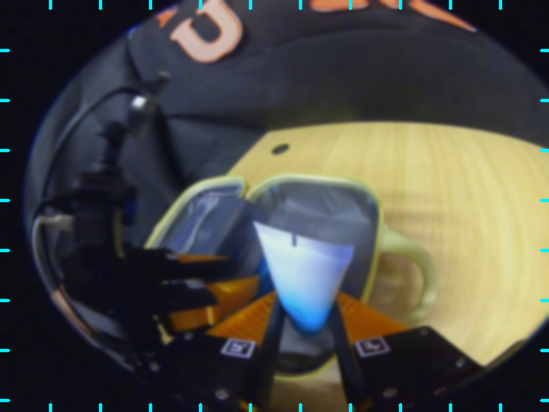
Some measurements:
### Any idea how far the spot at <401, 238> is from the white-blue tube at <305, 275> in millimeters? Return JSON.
{"result_mm": 149}

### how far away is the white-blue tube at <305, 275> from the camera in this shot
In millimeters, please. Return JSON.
{"result_mm": 88}

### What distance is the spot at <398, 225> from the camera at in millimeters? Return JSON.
{"result_mm": 218}

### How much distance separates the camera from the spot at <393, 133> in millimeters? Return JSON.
{"result_mm": 342}

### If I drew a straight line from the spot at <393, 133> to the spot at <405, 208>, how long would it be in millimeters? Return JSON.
{"result_mm": 239}

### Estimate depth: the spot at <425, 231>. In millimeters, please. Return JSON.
{"result_mm": 190}

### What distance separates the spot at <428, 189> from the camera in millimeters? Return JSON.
{"result_mm": 224}

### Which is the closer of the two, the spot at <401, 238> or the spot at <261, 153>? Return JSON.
{"result": "spot at <401, 238>"}

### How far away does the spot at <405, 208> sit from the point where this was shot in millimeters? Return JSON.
{"result_mm": 228}

